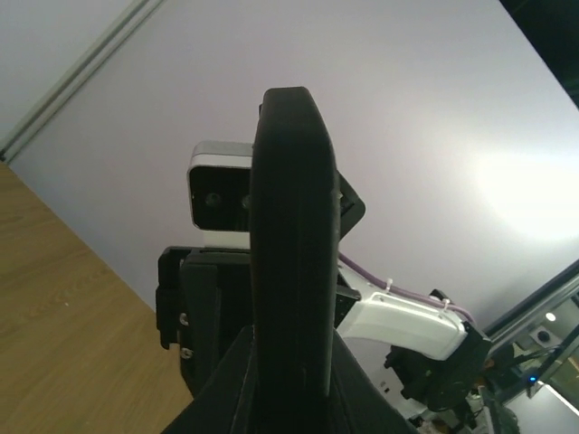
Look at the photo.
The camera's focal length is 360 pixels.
the spot at 423,37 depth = 0.703 metres
the spot at 477,165 z distance from camera = 0.749 metres
distance from camera to the spot at 109,123 = 0.731 metres
the spot at 371,231 camera depth = 0.771 metres
the spot at 169,366 range from camera = 0.653 metres
measured depth of the spot at 431,395 = 0.427 metres
measured distance the spot at 109,123 to the spot at 431,395 = 0.748 metres
